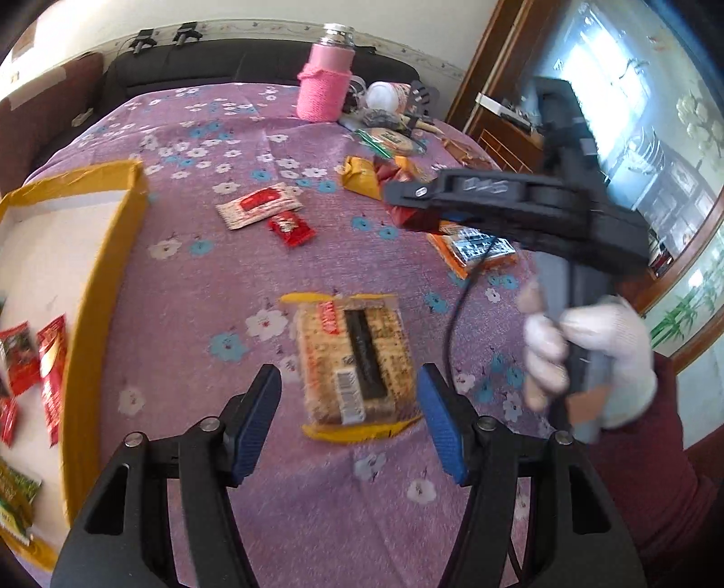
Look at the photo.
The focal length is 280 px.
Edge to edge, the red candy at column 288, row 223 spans 2.3 cm.
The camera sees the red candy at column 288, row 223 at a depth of 21.4 cm.
